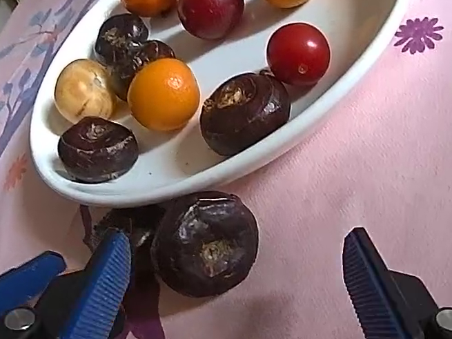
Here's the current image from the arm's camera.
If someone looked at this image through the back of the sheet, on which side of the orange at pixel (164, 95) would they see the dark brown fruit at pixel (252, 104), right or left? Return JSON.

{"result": "left"}

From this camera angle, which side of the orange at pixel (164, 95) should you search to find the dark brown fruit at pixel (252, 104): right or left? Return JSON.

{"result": "right"}

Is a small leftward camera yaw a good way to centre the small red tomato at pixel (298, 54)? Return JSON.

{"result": "no"}

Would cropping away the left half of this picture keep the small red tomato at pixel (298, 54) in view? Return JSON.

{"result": "yes"}

